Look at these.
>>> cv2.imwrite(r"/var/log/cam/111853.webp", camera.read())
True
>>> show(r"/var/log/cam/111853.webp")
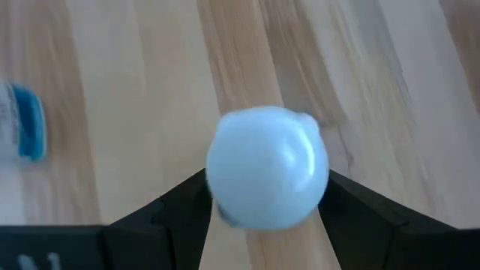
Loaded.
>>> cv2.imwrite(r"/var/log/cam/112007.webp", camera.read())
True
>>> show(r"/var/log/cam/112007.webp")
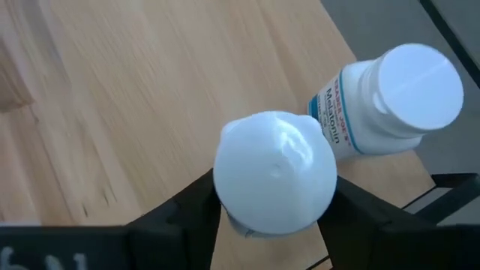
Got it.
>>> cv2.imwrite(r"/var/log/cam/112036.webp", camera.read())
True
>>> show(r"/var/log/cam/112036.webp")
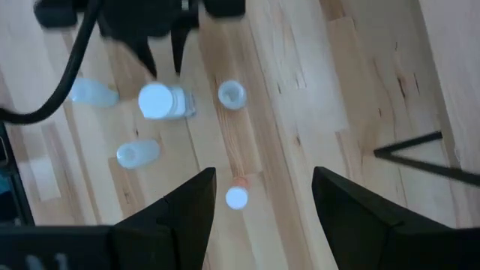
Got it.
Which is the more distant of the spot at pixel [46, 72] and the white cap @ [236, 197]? the spot at pixel [46, 72]
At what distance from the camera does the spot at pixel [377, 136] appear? 33.7 centimeters
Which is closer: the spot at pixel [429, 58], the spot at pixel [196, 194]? the spot at pixel [196, 194]
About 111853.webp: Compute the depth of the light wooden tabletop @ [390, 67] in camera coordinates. 17.0 centimeters
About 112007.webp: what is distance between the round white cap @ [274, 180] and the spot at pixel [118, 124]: 14.1 centimeters
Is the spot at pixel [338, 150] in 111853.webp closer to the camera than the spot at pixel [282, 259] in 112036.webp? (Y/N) Y
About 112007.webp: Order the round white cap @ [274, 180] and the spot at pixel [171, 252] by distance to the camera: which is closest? the spot at pixel [171, 252]
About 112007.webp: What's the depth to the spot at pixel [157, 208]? 6.9 centimeters
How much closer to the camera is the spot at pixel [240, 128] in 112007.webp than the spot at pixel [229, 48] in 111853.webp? 9.1 centimeters
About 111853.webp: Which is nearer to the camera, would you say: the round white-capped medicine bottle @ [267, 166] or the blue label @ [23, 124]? the round white-capped medicine bottle
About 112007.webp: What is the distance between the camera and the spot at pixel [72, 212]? 29.1 centimeters
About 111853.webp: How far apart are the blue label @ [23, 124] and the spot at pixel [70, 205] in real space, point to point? 5.6 centimeters
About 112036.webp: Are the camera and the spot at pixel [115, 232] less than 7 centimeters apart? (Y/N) Y
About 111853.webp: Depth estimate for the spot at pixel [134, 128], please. 16.2 centimeters
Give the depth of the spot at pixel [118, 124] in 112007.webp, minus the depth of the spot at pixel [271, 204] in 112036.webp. -17.9 centimeters
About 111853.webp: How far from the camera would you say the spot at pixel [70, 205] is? 15.4 centimeters
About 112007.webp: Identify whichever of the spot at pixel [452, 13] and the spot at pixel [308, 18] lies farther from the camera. the spot at pixel [452, 13]
